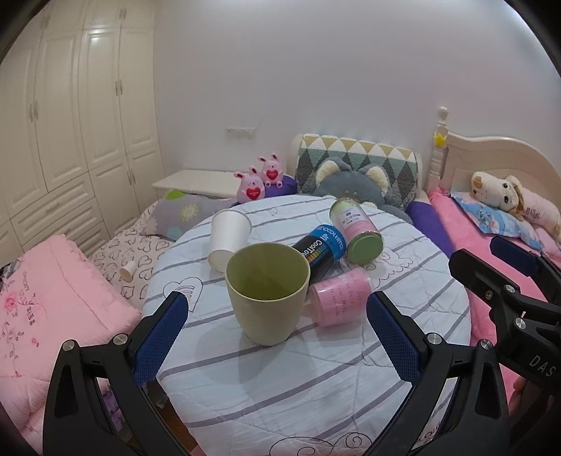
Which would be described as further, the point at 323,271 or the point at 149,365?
the point at 323,271

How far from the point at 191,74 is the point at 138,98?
54.6 cm

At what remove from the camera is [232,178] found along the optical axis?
56.82 inches

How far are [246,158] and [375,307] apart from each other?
1505 millimetres

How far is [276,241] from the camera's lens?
0.398 metres

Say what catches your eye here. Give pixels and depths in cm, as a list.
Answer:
- blue-and-black can [321, 247]: 28.9 cm
- green lid [365, 249]: 32.0 cm
- white paper cup [228, 242]: 31.0 cm
- pale green cup [268, 291]: 24.7 cm
- round table [316, 386]: 17.4 cm

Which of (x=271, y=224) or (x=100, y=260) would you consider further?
(x=100, y=260)

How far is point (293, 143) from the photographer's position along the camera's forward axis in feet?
3.784

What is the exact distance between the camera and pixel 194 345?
0.213m

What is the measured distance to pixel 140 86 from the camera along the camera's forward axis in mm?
1283

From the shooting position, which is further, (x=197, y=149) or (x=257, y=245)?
(x=197, y=149)

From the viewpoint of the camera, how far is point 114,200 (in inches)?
56.38

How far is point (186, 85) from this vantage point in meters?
1.323

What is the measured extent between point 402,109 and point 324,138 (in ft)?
1.633

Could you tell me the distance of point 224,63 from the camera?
1140mm

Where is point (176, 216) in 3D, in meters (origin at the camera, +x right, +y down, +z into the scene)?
(-0.557, -0.076, 1.121)

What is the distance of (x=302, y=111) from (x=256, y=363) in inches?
51.15

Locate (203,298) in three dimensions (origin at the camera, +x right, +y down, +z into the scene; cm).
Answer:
(-10.0, 9.4, 27.7)
